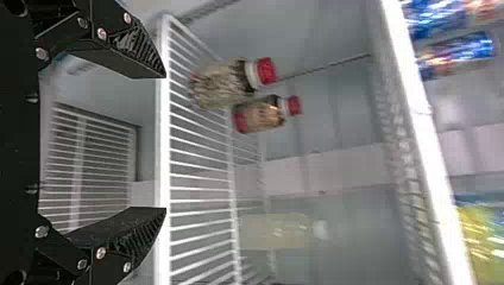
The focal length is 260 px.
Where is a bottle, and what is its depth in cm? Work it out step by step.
Pixel: (259, 115)
Edge pixels: (235, 120), (299, 104)
Size in pixels = sqrt((299 - 235)^2 + (120 - 104)^2) = 66 px
True size: about 12.6 cm
Distance = focal length * true size / size in pixels = 260 * 12.6 / 66 = 49.6 cm
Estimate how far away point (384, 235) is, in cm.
51.6
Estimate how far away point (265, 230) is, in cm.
43.6
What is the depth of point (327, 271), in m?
0.546
